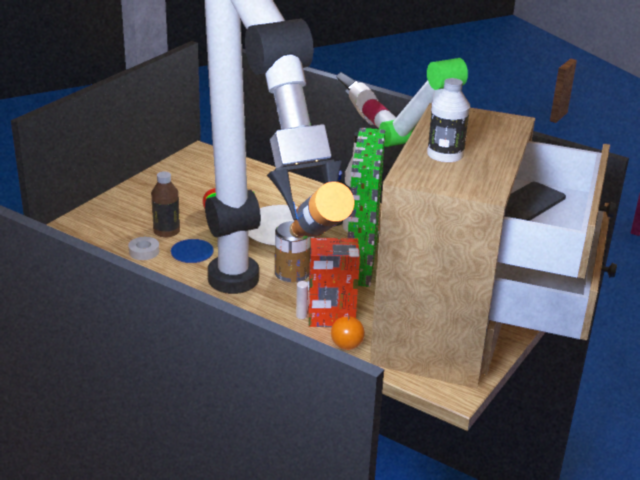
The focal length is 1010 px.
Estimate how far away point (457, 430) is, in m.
2.700
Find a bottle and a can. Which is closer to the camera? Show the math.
Bottle: pixel (449, 123), depth ≈ 171.0 cm
Can: pixel (291, 255), depth ≈ 204.5 cm
Comparison: 171.0 < 204.5
Answer: bottle
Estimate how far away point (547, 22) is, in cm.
576.3
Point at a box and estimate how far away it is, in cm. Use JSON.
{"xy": [366, 198], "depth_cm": 197.5}
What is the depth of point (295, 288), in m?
2.070
